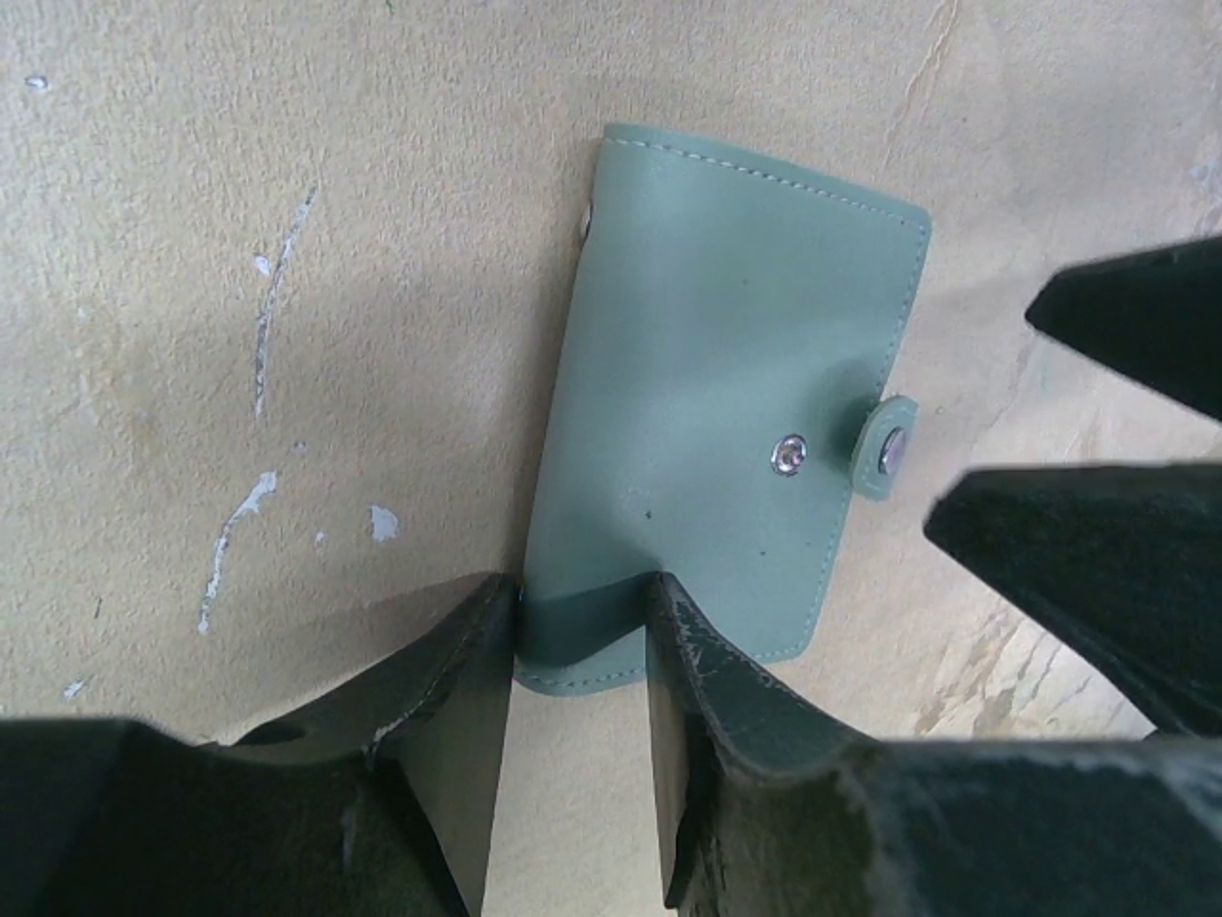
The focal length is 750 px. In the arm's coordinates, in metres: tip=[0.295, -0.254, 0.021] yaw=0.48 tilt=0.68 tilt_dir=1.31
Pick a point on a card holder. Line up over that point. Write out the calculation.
Card holder: at (716, 402)
Where the gripper would land: (579, 589)
Error right in the picture: about 0.023 m
Error up in the picture: about 0.039 m
Picture right, in the arm's axes = (cos(yaw), sin(yaw)) = (cos(0.48), sin(0.48)) = (0.887, 0.462)
Picture up, in the arm's axes = (-sin(yaw), cos(yaw)) = (-0.462, 0.887)
Move = error right * picture right + error up * picture up = 0.023 * (0.887, 0.462) + 0.039 * (-0.462, 0.887) = (0.002, 0.045) m
Goal = tip + move = (0.295, -0.254) + (0.002, 0.045) = (0.297, -0.209) m
Length of the move = sqrt(0.002^2 + 0.045^2) = 0.045 m
Lined up to begin with (within 0.02 m)? 0.045 >= 0.02, so no
